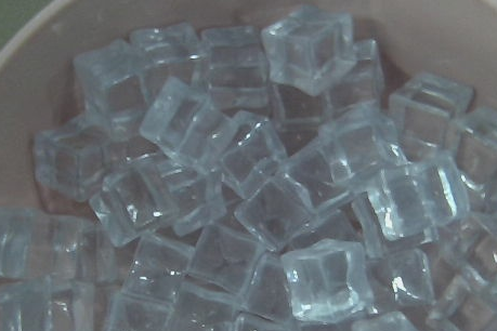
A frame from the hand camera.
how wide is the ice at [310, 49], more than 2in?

no

